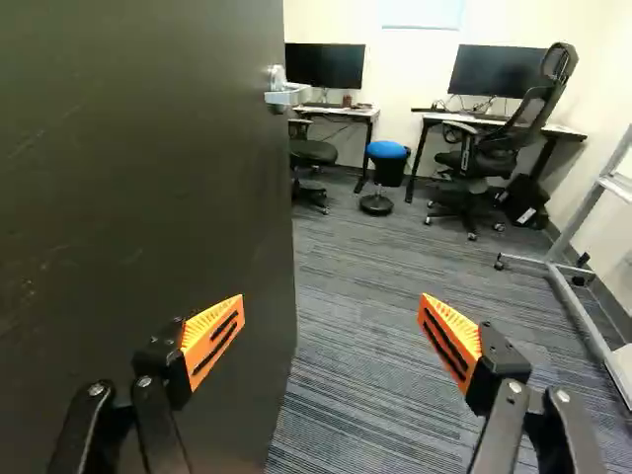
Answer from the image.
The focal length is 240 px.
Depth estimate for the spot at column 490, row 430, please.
9 cm.
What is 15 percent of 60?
It is 9.
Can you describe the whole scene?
Beyond a dark door on the left is an office room with striped grey carpet and pale walls. Desks with black screens stand along the back wall, with dark office chairs and a blue-topped stool nearby. Two gripper fingers with orange tips reach in from the bottom of the view.
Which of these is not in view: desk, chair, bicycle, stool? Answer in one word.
Bicycle
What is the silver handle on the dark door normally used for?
It is used to open and close the door.
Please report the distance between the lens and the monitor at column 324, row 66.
231 cm.
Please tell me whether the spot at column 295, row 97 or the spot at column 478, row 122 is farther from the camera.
The spot at column 478, row 122.
